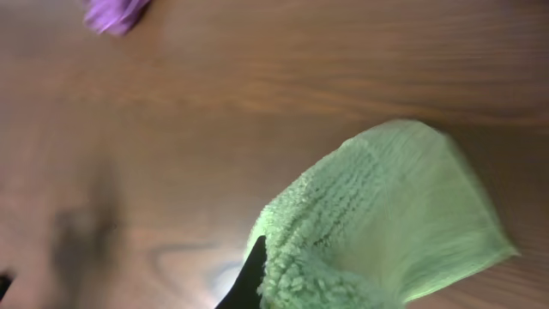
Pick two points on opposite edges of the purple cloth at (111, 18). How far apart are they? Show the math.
True span ≈ 9.5 cm
Opposite edges: (85, 18), (140, 18)
Span in pixels = 140 − 85 = 55 px
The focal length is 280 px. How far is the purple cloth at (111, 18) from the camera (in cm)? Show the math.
Depth = focal length × true span / span in pixels = 280 × 9.5 / 55 = 48.4 cm
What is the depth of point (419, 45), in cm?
31.9
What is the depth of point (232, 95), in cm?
39.2
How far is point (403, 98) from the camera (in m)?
0.312
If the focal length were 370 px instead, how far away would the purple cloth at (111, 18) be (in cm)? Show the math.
Depth = focal length × true span / span in pixels = 370 × 9.5 / 55 = 63.9 cm
